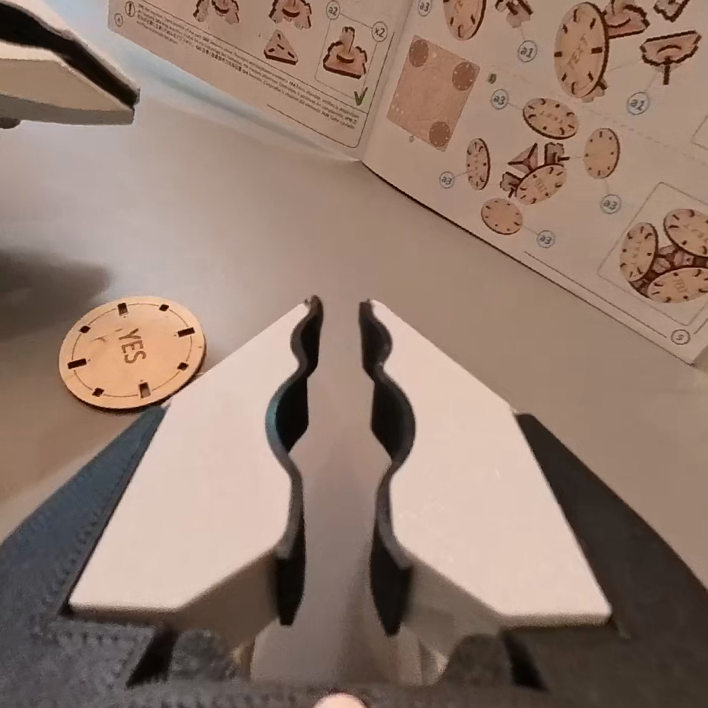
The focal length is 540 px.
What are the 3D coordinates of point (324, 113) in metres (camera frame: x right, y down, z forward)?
(-0.015, -0.123, 0.279)

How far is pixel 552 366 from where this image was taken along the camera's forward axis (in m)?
0.217

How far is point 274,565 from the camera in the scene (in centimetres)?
6.9

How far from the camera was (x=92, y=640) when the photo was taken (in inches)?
2.37

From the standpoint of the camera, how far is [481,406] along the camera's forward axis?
0.316 ft

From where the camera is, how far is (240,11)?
27.7 centimetres

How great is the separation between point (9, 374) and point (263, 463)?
162mm

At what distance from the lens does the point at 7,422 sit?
0.187 metres

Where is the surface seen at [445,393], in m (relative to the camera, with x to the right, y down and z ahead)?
(0.017, 0.007, 0.099)

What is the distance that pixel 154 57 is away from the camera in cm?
33.2

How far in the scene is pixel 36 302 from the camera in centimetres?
21.8

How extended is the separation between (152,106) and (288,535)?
30.0cm

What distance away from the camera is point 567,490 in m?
0.080

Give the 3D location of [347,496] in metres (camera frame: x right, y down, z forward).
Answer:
(-0.002, 0.047, 0.181)
